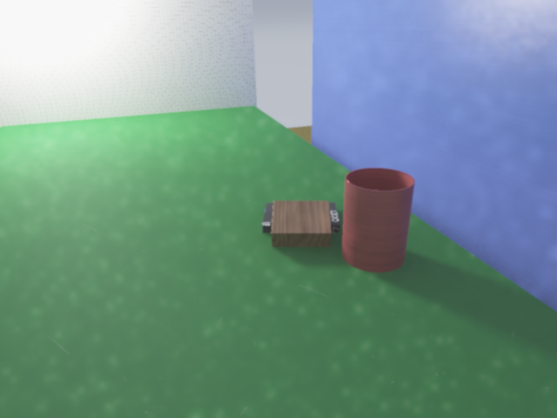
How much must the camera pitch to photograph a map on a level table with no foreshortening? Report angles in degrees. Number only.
65

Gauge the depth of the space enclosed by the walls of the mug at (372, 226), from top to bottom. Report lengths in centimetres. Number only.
12.5

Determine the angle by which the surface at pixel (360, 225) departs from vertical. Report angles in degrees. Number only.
0

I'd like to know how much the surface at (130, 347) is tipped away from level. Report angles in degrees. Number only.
0

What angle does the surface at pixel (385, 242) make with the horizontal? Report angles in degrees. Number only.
89

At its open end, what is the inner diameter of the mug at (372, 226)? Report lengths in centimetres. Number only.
9.4

